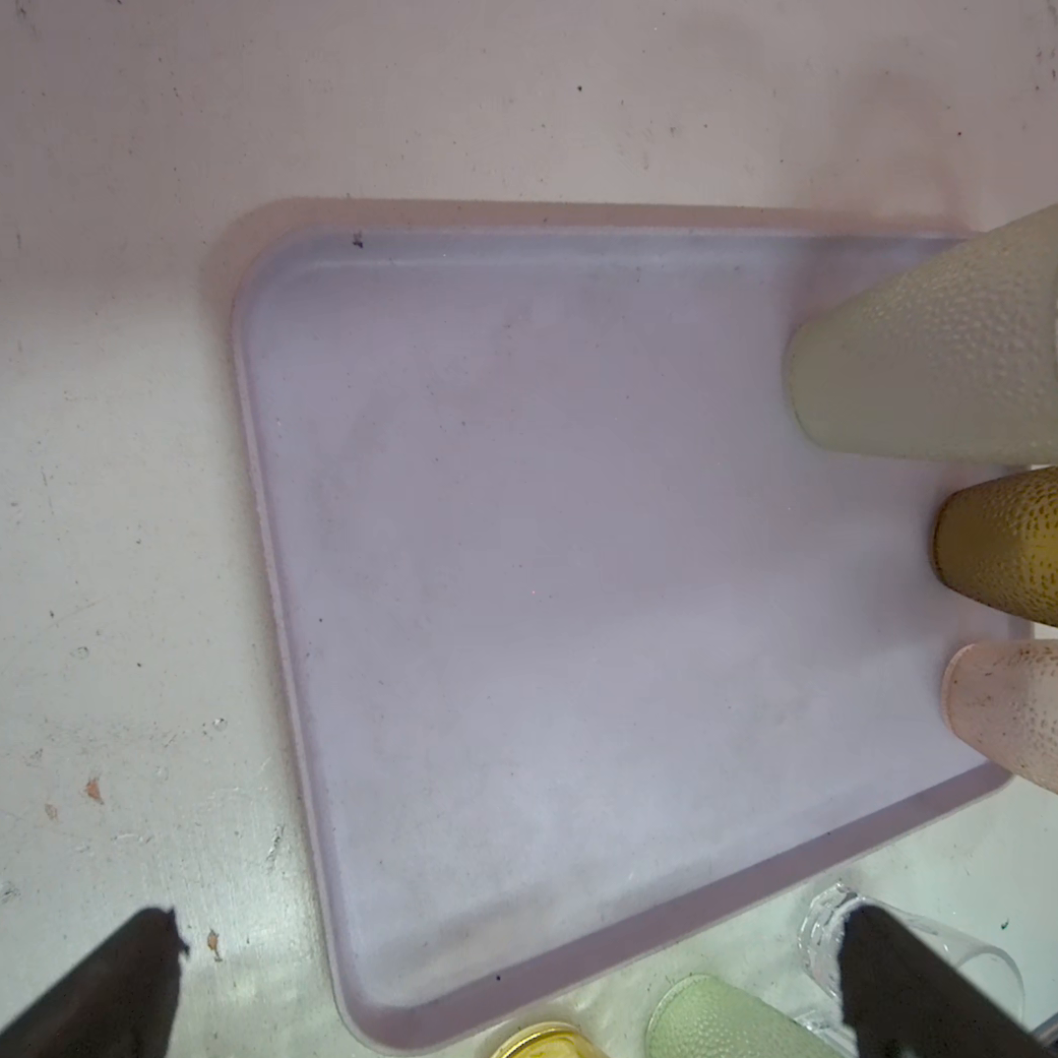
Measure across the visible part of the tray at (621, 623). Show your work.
True size ≈ 27.3 cm
Opposite edges: (588, 230), (698, 927)
Size in pixels = sqrt((698 - 588)^2 + (927 - 230)^2) = 706 px
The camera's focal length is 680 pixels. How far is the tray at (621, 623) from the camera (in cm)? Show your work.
Depth = focal length * true size / size in pixels = 680 * 27.3 / 706 = 26.3 cm
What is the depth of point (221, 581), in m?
0.220
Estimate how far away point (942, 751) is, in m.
0.364
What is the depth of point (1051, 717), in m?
0.304
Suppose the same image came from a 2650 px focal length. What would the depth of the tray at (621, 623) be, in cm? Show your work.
Depth = focal length * true size / size in pixels = 2650 * 27.3 / 706 = 102.5 cm
